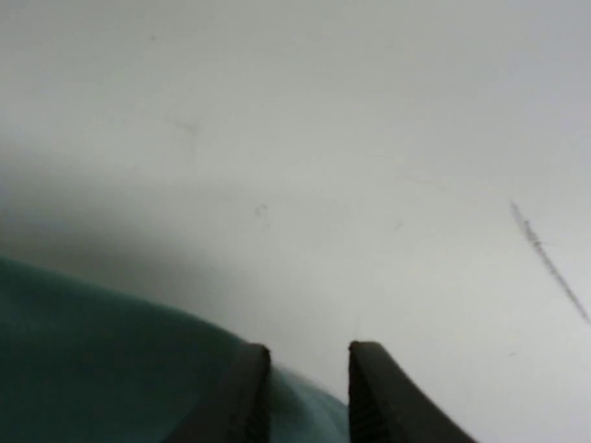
- Less than 4 inches between the lens and point (207,315)?
- nope
- Point (241,37) is how far from the camera?
- 5.8 inches
- Give me the depth of point (205,292).
- 5.9 inches
- Tell me the distance between point (241,37) and point (205,292).
- 2.6 inches
- Distance of point (444,44) from the lens?
- 6.0 inches
- What is the true 3D distance from point (27,384) to point (444,44)?
- 5.3 inches
- In this picture, how far from the camera is point (43,118)?
- 5.7 inches
